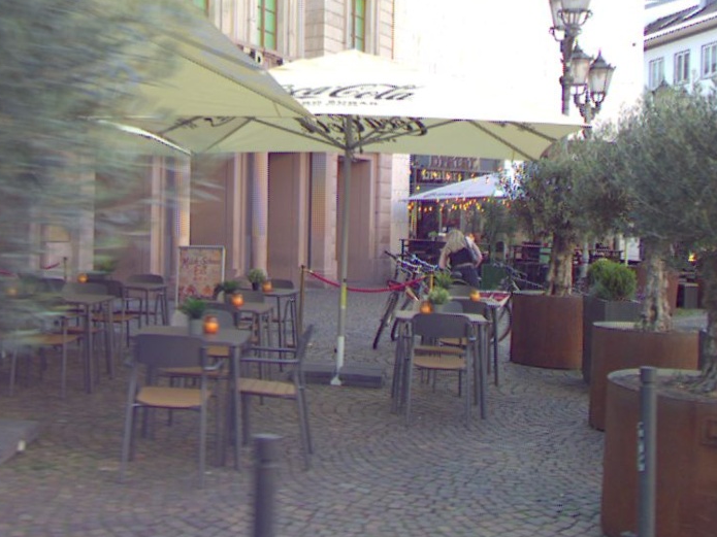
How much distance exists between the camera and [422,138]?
37.8 ft

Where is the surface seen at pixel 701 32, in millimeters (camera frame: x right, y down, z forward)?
(16011, -10829, 51388)

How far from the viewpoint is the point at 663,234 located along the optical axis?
17.2 feet

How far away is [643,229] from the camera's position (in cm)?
532

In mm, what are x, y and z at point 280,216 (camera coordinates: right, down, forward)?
(-1854, -1172, 24012)

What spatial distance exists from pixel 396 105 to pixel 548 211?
12.6 ft

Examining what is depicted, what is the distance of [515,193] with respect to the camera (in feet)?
38.7

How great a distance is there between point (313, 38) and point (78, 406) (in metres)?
17.4

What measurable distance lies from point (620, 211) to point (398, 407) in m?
3.34

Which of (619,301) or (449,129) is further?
(449,129)

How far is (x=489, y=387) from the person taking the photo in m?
9.69

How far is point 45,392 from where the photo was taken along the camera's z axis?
8270mm

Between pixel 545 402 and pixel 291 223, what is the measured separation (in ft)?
50.3

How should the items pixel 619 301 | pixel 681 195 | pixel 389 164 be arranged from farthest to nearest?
pixel 389 164
pixel 619 301
pixel 681 195

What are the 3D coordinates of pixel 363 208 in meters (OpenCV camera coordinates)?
(0.11, -1.49, 26.91)

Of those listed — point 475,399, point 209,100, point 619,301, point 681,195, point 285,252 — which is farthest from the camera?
point 285,252

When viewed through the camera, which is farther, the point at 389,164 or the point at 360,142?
the point at 389,164

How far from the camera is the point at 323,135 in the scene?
992 cm

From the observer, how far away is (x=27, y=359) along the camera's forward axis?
867cm

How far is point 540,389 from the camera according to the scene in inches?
383

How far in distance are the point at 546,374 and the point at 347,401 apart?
9.57 ft

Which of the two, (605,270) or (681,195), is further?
(605,270)

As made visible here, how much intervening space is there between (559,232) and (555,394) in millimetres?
2920
